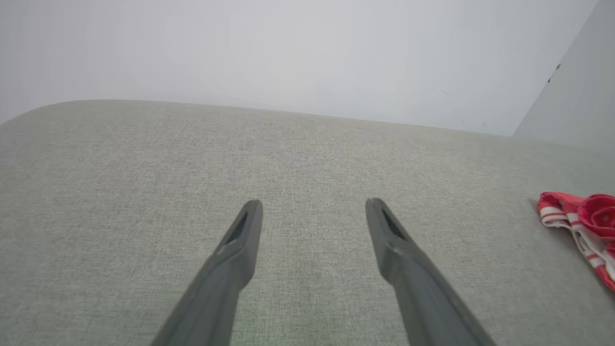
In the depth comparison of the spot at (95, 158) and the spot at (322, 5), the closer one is the spot at (95, 158).
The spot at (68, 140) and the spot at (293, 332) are 28.9 cm apart.
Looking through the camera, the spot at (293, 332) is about 15.0 cm away.
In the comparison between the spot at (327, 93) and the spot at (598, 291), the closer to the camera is the spot at (598, 291).
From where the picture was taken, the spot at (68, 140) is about 26.4 cm away.
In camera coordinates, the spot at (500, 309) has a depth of 16.8 cm.
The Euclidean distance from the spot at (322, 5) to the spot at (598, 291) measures 48.7 cm.
